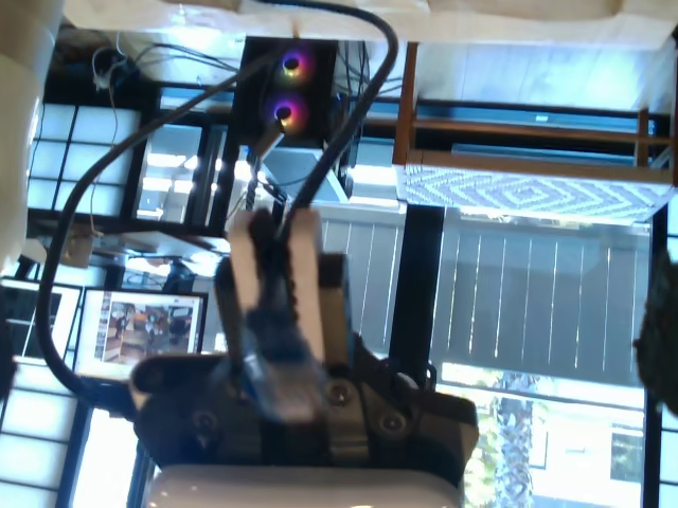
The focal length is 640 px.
which of the point at (226,108) and the point at (74,358) does the camera see from farther away
point at (226,108)
which of the point at (372,169) and the point at (76,442) does the camera see from farther away
point at (372,169)
which of the point at (672,89) and the point at (136,77) does the camera see from farther away
point at (136,77)
Say the depth of the point at (484,240). Measure in m.
3.11
